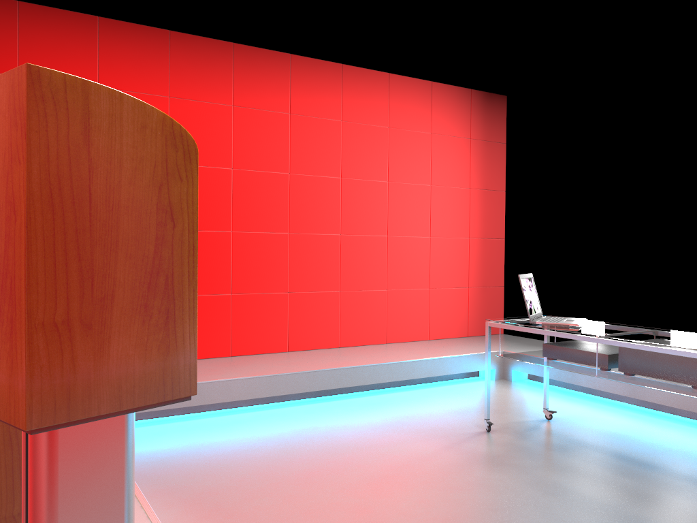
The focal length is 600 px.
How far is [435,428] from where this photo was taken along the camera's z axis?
3.78m

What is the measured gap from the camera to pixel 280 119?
5013 mm

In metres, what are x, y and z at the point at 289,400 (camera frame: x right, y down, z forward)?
(-0.43, 1.02, 4.44)

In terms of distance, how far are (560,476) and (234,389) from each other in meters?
2.09

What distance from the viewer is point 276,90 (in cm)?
498

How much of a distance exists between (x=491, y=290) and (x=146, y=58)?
3922 millimetres

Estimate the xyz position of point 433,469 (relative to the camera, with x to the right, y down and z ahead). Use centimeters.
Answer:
(43, 105, 306)

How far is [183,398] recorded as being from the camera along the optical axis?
2.72 feet

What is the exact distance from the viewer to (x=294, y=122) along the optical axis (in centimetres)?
507

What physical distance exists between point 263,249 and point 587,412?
2725mm

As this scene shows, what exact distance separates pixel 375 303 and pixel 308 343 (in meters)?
0.75

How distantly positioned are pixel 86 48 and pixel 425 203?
10.4 feet

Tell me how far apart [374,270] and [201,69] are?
2.25 m

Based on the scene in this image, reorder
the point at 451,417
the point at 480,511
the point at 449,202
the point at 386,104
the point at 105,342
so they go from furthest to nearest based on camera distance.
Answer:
the point at 449,202 → the point at 386,104 → the point at 451,417 → the point at 480,511 → the point at 105,342

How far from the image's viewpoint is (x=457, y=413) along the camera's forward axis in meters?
4.13

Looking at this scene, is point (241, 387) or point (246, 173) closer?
point (241, 387)

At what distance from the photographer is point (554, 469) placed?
3072mm

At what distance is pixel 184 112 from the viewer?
4.60 m

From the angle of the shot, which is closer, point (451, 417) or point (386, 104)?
point (451, 417)

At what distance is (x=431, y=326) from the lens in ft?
19.3

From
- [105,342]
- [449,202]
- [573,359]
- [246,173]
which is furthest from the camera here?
[449,202]

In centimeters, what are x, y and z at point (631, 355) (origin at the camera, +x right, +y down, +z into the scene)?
(143, 47, 304)

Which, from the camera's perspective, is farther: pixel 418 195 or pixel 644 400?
pixel 418 195
